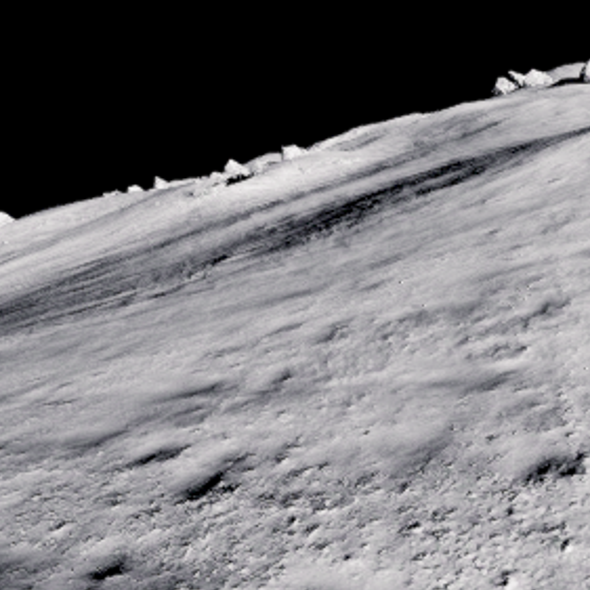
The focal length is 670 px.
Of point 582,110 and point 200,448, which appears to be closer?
point 200,448

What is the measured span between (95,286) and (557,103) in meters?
43.5

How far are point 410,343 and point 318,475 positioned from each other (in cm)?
339

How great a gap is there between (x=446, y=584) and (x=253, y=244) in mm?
18252

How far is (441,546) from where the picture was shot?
573 cm

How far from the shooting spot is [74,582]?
5.92 meters

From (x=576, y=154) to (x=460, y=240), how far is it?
7.31 m

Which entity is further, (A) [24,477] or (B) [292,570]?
(A) [24,477]

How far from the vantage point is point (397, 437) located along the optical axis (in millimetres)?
7482

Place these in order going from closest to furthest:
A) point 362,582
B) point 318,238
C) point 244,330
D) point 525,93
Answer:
point 362,582
point 244,330
point 318,238
point 525,93

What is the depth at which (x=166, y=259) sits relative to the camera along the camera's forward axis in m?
29.1

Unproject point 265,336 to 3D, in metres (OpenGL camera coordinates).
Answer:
(-0.54, -0.64, -11.50)

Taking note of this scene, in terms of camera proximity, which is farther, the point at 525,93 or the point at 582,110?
the point at 525,93

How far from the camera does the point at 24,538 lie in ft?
22.3

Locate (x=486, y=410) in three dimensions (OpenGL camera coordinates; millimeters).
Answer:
(1988, -1163, -7681)

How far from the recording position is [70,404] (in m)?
10.4

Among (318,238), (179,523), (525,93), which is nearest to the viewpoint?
(179,523)

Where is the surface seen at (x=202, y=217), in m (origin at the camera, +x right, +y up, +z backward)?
(-6.19, 5.22, -43.55)

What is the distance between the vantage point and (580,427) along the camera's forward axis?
698cm

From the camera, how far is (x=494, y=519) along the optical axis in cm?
593

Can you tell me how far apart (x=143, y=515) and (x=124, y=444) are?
174 cm

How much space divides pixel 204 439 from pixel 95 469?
4.23 ft

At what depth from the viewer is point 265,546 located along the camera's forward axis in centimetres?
608
